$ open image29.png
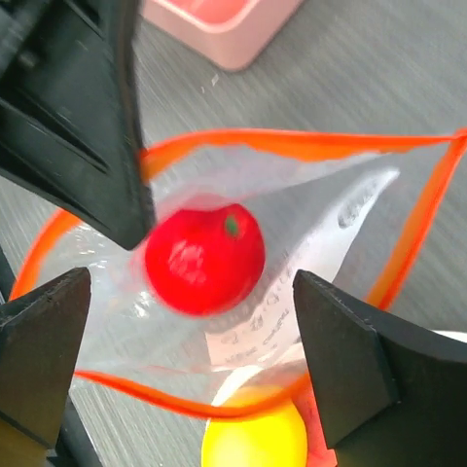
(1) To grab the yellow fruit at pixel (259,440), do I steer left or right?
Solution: Right
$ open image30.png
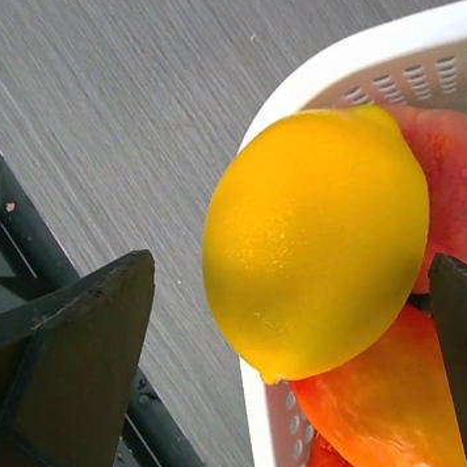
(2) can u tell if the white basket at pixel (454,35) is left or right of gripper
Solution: Right
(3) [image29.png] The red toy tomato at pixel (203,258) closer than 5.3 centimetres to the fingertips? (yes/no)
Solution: No
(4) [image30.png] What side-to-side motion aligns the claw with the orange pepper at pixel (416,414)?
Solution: Right by 3.9 centimetres
